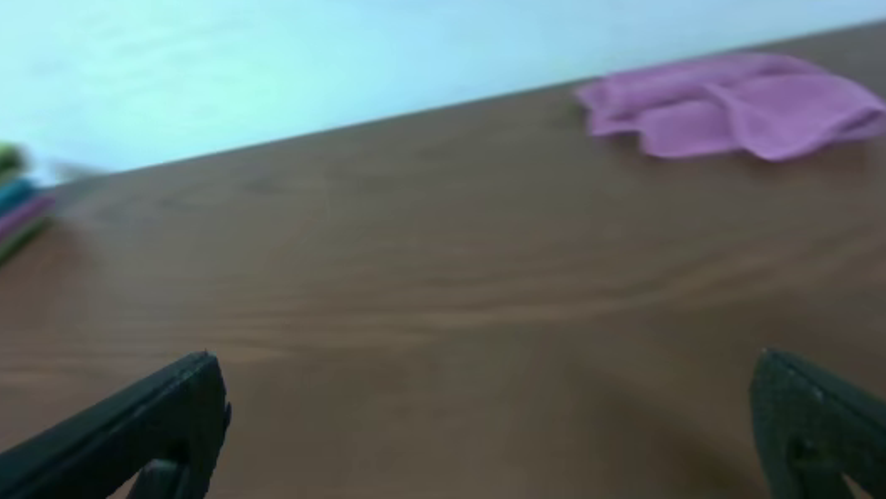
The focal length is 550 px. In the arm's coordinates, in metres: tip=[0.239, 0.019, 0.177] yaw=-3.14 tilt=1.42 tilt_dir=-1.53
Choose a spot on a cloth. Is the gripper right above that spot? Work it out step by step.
Cloth: at (762, 103)
Going straight down, the gripper lands: below the image
Offset right in the image ≈ 0.185 m
Offset up in the image ≈ 0.329 m
Image right, in the arm's axes = (cos(yaw), sin(yaw)) = (cos(-3.14), sin(-3.14)) = (-1.000, -0.002)
Image up, in the arm's axes = (-sin(yaw), cos(yaw)) = (0.002, -1.000)
Move = offset right × image right + offset up × image up = 0.185 × (-1.000, -0.002) + 0.329 × (0.002, -1.000) = (-0.184, -0.329) m
New position = tip + move = (0.239, 0.019) + (-0.184, -0.329) = (0.055, -0.310) m
Length of the move = √((-0.184)² + (-0.329)²) = 0.377 m
Lined up (within 0.02 m)? 0.377 ≥ 0.02, so no
